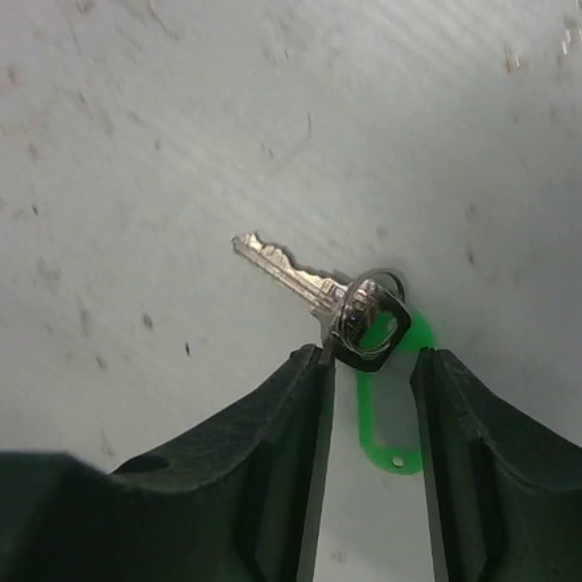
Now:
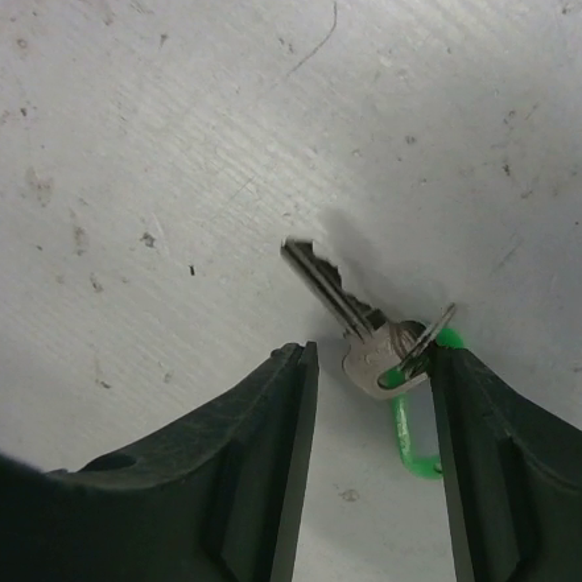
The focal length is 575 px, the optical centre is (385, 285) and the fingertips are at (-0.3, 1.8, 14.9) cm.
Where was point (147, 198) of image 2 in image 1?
[145, 285]
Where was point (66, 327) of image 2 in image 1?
[74, 400]
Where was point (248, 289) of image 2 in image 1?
[240, 366]
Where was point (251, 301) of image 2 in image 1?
[242, 377]
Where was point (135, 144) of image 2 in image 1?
[134, 237]
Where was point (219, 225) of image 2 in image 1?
[211, 307]
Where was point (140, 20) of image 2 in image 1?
[136, 130]
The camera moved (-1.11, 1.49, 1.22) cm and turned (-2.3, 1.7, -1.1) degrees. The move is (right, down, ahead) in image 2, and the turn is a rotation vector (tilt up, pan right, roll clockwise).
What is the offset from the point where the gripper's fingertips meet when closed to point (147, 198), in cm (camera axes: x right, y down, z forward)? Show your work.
In image 1: (145, 285)
Lens distortion: small
With the camera's turn undone = (145, 285) rotated by (2.3, -1.7, 1.1) degrees = (125, 257)
Disparity in y = 257 - 198 = 59 px
Pixels from centre = 257 - 285 = -28 px
Depth = (focal length * move down - pixels from centre * move ahead) / disparity = (575 * 1.49 - (-28) * 1.22) / 59 = (856.75 - (-34.16)) / 59 = 890.91 / 59 = 15.1 cm
Right of the camera = (x - centre x) * depth / focal length = (147 - 385) * 15.1 / 575 = -6.3 cm
Down from the camera = (y - centre y) * depth / focal length = (198 - 285) * 15.1 / 575 = -2.3 cm
From the fingertips = (right, down, depth) - fingertips = (-6.3, -2.3, 15.1) - (-0.3, 1.8, 14.9) = (-6.0, -4.1, 0.2) cm
Would the fingertips close on that exact spot? no
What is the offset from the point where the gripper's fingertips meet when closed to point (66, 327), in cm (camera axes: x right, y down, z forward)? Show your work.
In image 1: (74, 400)
Lens distortion: small
With the camera's turn undone = (74, 400) rotated by (2.3, -1.7, 1.1) degrees = (52, 372)
Disparity in y = 372 - 327 = 45 px
Pixels from centre = 372 - 285 = 87 px
Depth = (focal length * move down - pixels from centre * move ahead) / disparity = (575 * 1.49 - 87 * 1.22) / 45 = (856.75 - 106.14) / 45 = 750.61 / 45 = 16.7 cm
Right of the camera = (x - centre x) * depth / focal length = (66 - 385) * 16.7 / 575 = -9.3 cm
Down from the camera = (y - centre y) * depth / focal length = (327 - 285) * 16.7 / 575 = 1.2 cm
From the fingertips = (right, down, depth) - fingertips = (-9.3, 1.2, 16.7) - (-0.3, 1.8, 14.9) = (-9.0, -0.6, 1.8) cm
Would the fingertips close on that exact spot? no
